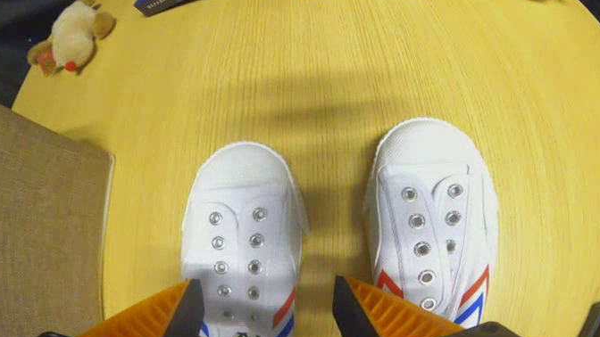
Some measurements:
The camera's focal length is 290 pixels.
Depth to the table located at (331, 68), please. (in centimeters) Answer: 24.2 centimeters
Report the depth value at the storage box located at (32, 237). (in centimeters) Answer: 15.8 centimeters
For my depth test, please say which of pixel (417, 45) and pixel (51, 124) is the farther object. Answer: Pixel (51, 124)
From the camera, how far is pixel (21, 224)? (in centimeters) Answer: 14.9 centimeters
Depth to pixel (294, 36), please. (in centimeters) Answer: 26.4 centimeters
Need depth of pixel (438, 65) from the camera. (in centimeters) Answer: 22.2 centimeters
